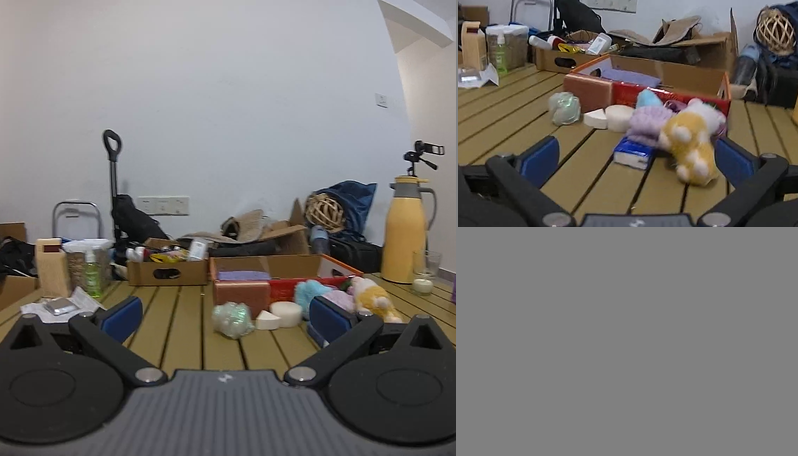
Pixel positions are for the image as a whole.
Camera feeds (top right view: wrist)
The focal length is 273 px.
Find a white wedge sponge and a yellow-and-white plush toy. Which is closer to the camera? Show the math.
White wedge sponge: at (596, 118), depth ≈ 47.1 cm
Yellow-and-white plush toy: at (690, 141), depth ≈ 33.0 cm
Depths: 33.0 < 47.1
Answer: yellow-and-white plush toy
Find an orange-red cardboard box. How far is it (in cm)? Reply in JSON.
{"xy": [673, 96], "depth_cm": 49.4}
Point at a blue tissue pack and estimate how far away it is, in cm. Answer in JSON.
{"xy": [635, 154], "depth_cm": 37.4}
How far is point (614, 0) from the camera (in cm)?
129.6
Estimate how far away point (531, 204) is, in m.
0.061
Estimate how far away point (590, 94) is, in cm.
51.0
